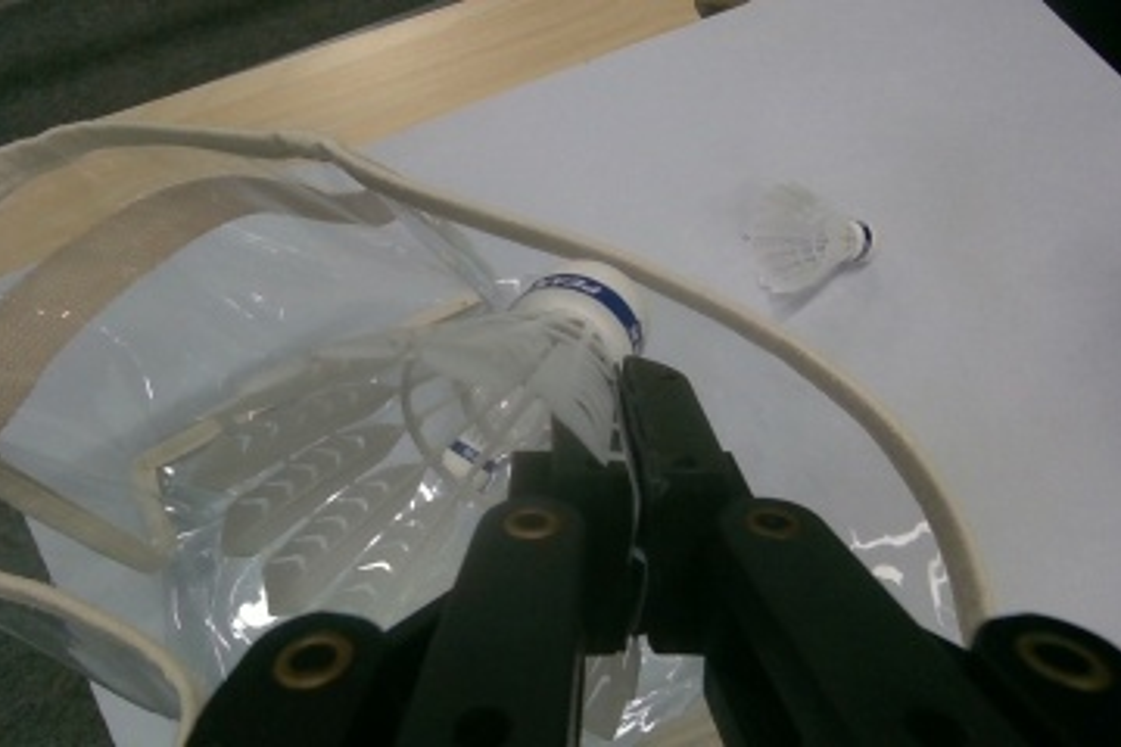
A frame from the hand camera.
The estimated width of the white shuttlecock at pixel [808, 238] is 2.5 in.
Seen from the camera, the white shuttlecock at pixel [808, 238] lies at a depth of 17.2 in.
